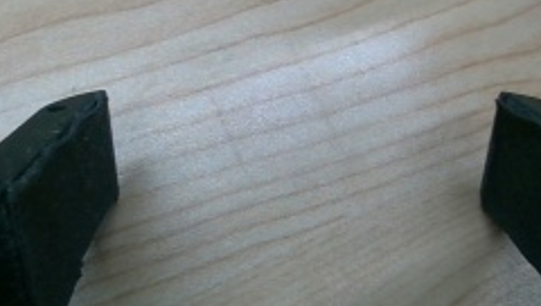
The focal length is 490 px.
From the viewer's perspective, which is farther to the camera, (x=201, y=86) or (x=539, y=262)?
(x=201, y=86)

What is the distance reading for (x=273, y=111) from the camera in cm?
10.9

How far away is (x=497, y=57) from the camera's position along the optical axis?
116mm

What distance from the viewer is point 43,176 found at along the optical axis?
0.066 m

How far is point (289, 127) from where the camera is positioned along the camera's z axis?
0.355ft

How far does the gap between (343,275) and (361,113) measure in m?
0.036

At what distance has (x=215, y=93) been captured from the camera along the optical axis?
11.1 centimetres

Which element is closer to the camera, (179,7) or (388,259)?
(388,259)

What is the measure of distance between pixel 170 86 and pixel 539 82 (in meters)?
0.086

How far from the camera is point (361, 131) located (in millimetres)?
108

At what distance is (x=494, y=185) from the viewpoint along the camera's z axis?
0.294 ft

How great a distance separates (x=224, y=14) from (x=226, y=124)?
0.097 feet

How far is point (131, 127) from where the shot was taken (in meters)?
0.107

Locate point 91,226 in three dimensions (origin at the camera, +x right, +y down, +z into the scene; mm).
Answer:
(-29, 12, 80)

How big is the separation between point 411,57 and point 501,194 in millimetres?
42

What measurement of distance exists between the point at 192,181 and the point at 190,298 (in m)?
0.024

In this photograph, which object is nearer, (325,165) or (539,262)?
(539,262)

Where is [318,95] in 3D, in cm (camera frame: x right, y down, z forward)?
(1.1, -1.3, 11.1)

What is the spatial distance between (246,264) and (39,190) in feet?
0.147

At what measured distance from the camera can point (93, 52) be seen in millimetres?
113

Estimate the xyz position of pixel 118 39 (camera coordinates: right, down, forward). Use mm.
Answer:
(-36, -27, 115)
